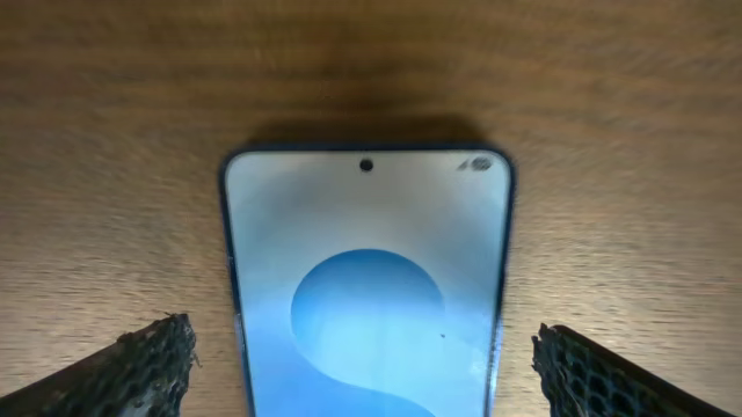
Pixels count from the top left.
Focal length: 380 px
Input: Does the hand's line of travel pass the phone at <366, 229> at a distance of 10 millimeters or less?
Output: Nope
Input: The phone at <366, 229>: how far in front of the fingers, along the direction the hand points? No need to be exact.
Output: 17 millimeters
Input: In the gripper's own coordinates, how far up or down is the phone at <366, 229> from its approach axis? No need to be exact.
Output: 23 millimeters up
